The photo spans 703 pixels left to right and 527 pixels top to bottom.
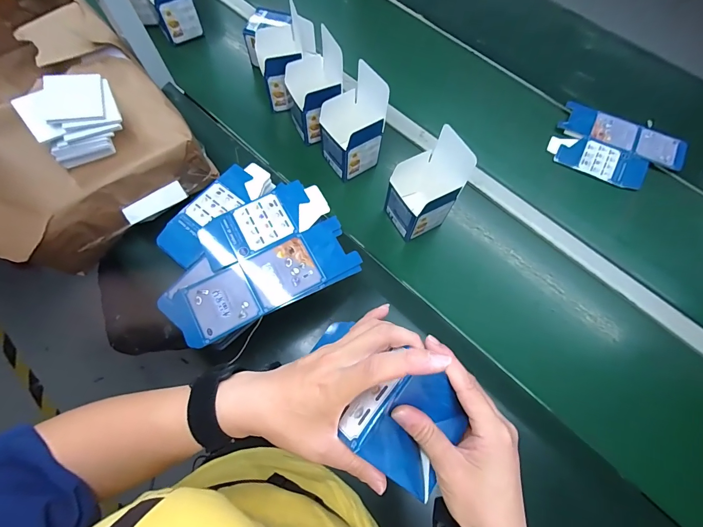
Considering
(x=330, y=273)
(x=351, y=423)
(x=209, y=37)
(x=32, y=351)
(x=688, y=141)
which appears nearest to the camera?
(x=351, y=423)

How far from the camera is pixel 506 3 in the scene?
829 mm

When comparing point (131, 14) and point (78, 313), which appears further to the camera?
point (78, 313)

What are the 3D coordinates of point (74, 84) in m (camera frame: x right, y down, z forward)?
(-0.423, -0.274, 0.529)

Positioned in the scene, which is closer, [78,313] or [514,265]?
[514,265]

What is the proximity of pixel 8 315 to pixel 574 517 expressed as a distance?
172.4 centimetres

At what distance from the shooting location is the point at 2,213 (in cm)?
50.9

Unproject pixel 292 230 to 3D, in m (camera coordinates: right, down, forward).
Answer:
(-0.082, -0.046, 0.484)

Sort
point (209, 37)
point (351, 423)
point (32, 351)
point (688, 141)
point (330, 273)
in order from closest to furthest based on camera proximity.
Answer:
point (351, 423) → point (330, 273) → point (688, 141) → point (209, 37) → point (32, 351)

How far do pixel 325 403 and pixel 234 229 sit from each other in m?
0.32

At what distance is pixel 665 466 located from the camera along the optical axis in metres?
0.65

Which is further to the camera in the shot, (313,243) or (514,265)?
(514,265)

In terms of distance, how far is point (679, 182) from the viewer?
659mm

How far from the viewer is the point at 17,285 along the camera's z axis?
126.0 cm

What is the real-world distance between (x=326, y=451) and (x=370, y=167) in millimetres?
543

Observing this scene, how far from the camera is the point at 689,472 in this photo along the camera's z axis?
0.63 metres

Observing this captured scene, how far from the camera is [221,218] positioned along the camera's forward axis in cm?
48.9

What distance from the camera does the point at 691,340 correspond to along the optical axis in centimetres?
58.5

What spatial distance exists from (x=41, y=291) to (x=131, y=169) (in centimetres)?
111.2

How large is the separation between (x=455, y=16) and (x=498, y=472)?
932 millimetres

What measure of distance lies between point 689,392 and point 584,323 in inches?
8.76

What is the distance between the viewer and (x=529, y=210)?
2.143 feet

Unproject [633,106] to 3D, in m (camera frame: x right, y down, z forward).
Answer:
(0.575, -0.320, 0.706)
